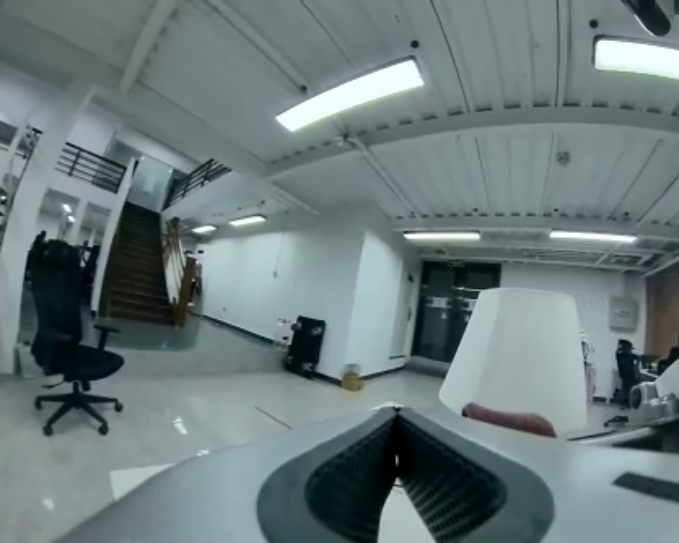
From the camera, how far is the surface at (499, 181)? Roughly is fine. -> roughly 241cm
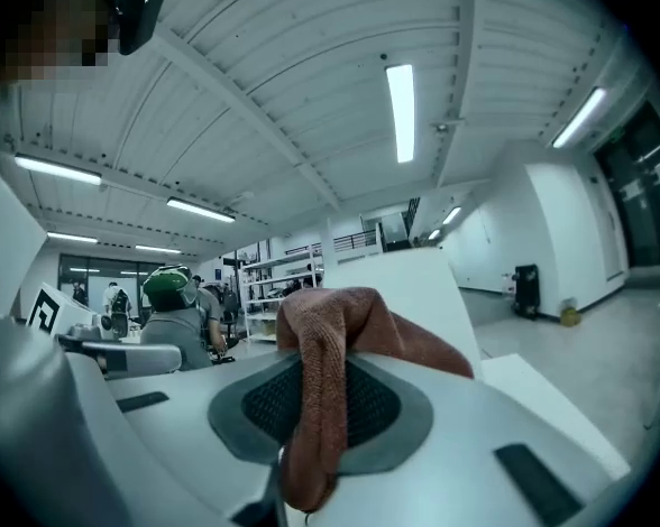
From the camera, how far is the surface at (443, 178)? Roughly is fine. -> roughly 271cm
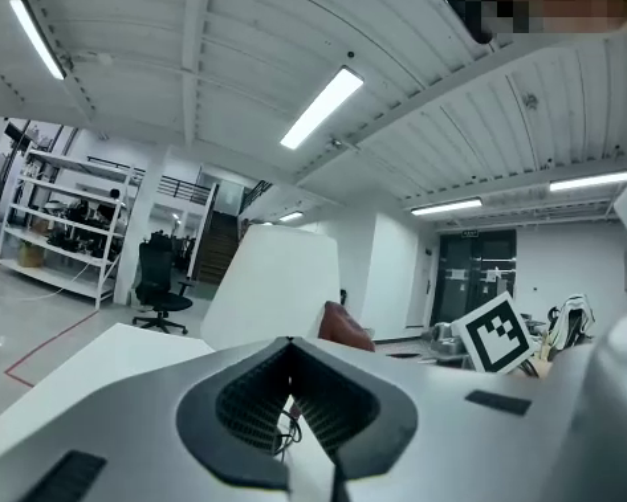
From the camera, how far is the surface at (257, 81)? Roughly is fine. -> roughly 161cm
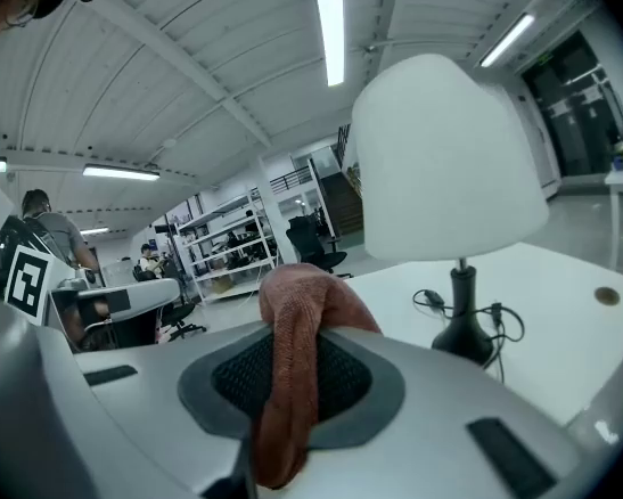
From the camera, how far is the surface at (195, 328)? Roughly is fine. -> roughly 211cm
